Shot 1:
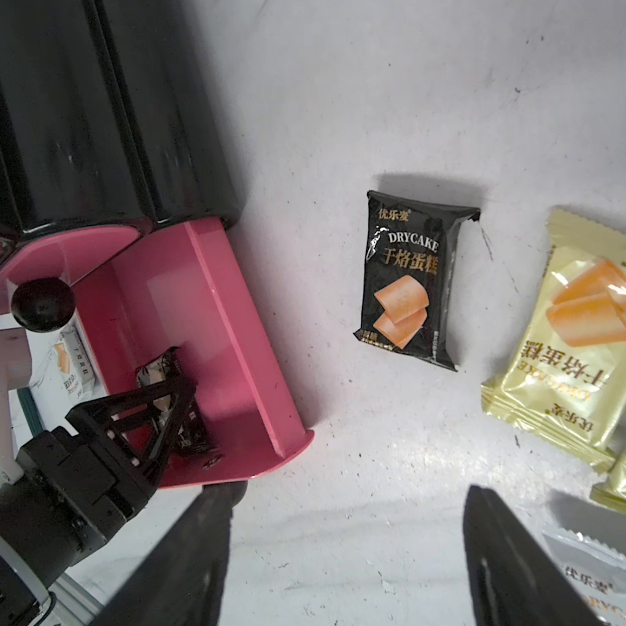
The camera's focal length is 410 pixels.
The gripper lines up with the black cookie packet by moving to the right.
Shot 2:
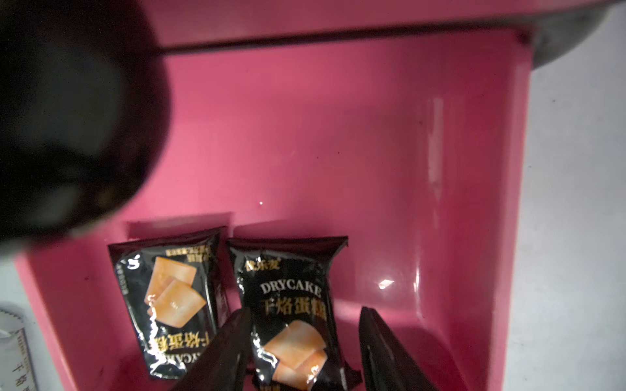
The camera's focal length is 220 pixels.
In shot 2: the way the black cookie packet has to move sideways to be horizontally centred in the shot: right.
